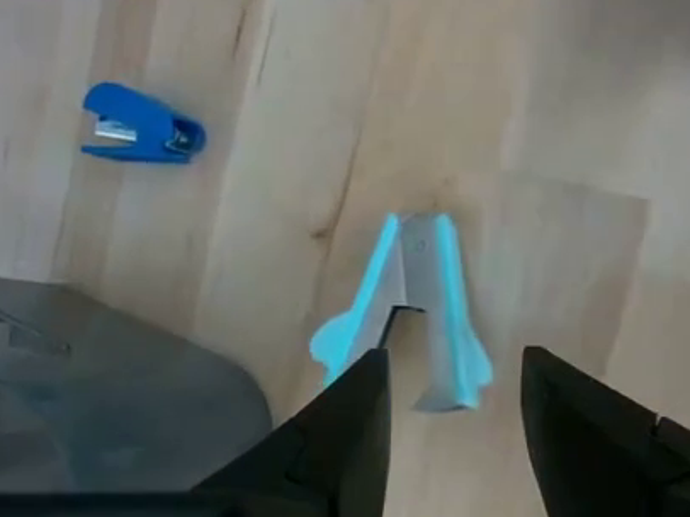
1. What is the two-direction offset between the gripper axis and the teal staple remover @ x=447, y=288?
Left 0.2 cm, up 0.0 cm
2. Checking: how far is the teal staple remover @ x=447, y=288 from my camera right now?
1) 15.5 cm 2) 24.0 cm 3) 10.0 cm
1
